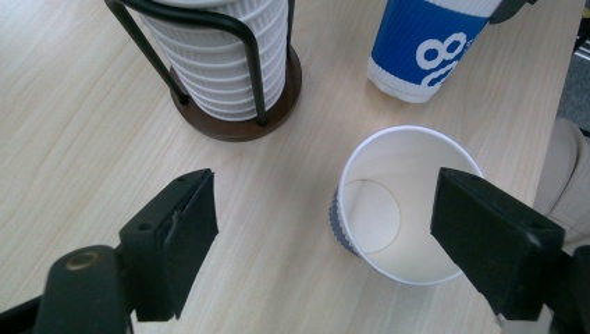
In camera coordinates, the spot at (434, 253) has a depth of 17.4 cm.
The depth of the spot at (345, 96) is 26.1 cm.
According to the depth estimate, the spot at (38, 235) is 21.6 cm from the camera.
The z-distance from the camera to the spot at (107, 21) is 26.0 cm.
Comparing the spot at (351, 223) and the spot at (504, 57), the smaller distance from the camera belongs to the spot at (351, 223).
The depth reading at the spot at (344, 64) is 26.8 cm.
